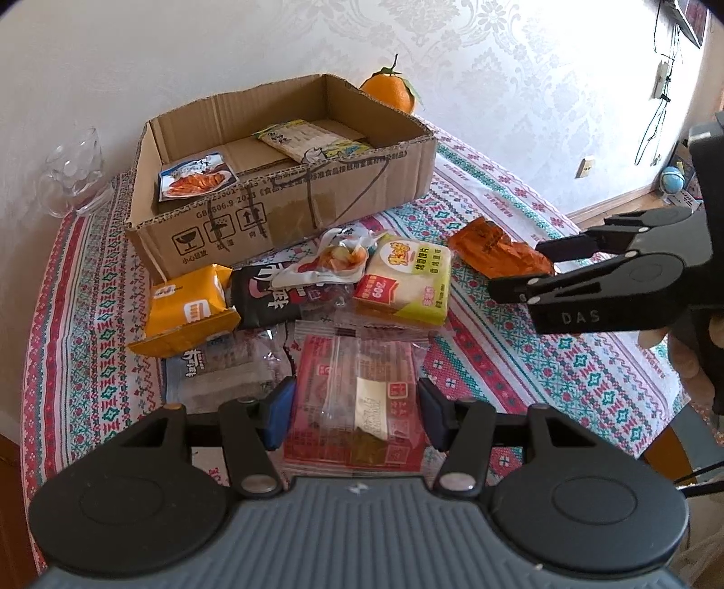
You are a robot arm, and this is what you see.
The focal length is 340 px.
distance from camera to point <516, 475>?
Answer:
That's 57 millimetres.
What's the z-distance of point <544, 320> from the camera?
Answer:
Close to 148 millimetres.
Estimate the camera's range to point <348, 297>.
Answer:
Somewhere near 207 millimetres.
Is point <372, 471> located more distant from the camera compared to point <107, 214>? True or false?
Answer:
False.
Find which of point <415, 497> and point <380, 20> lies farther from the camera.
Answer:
That's point <380, 20>.
